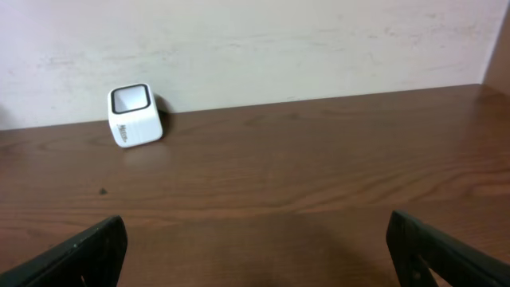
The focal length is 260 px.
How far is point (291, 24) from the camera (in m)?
0.517
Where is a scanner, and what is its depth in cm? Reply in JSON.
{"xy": [135, 115], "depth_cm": 46.8}
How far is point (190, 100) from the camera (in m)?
0.598
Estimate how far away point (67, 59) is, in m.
0.544
